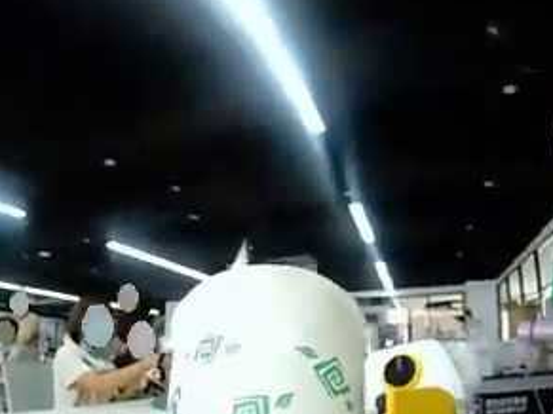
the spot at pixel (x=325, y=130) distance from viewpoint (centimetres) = 312.3
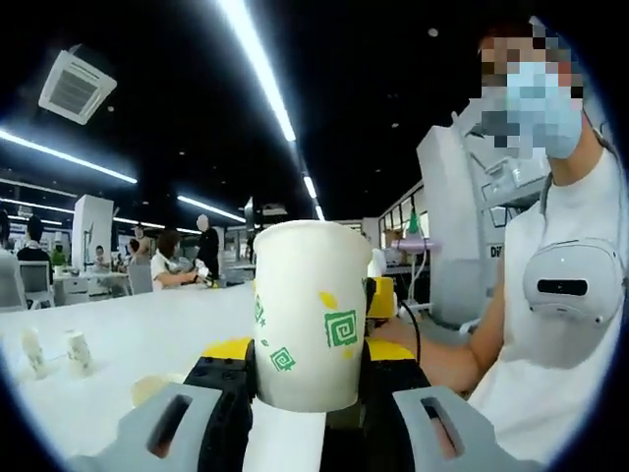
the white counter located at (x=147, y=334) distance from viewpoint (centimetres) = 42.1
